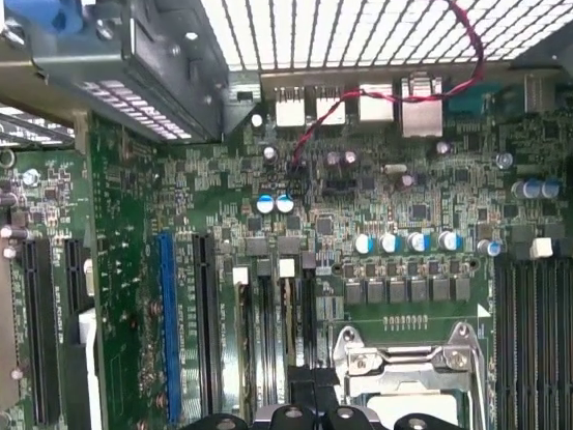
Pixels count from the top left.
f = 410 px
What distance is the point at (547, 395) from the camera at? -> 7.7 inches.
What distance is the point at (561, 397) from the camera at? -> 7.7 inches.
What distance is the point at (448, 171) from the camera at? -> 7.8 inches.
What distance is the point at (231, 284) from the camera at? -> 7.8 inches.
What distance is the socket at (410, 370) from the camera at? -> 7.6 inches.
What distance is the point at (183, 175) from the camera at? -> 7.8 inches.
